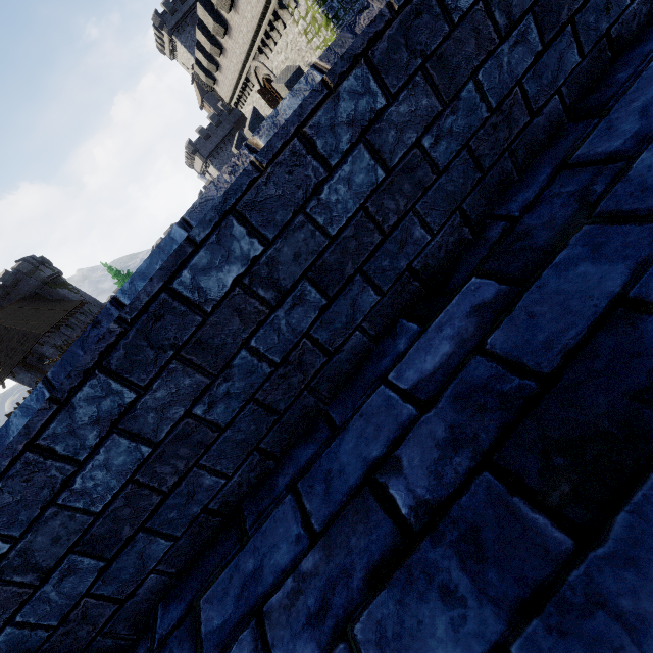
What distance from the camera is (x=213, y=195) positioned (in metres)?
1.17

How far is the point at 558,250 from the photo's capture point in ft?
4.03

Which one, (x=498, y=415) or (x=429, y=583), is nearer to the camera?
(x=429, y=583)

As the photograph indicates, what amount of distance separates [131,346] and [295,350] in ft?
2.10

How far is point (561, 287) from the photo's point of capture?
44.4 inches

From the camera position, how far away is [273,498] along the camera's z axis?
1.50 m

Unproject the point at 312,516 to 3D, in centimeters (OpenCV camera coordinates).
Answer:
(-5, 75, 129)

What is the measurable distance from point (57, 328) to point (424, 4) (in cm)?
4874

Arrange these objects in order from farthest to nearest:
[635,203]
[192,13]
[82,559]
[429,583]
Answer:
[192,13] → [82,559] → [635,203] → [429,583]

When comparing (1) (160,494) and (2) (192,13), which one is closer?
(1) (160,494)

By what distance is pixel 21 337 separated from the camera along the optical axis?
1396 inches

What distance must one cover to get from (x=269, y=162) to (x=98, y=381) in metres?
1.02

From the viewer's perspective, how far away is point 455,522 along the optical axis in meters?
0.93

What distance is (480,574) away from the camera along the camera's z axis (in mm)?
824

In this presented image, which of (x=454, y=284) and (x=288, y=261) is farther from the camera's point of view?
(x=454, y=284)

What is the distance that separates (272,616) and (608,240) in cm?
176

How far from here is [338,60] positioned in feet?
3.87

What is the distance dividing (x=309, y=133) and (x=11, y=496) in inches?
68.5

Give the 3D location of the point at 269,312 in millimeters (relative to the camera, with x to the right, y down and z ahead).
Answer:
(-237, -58, 1368)

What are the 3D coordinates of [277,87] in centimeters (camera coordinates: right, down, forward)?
(-279, -1349, 1841)

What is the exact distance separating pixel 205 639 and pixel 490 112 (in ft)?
8.28

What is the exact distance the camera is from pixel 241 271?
1.27 m

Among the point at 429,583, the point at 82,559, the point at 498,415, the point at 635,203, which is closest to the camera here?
the point at 429,583
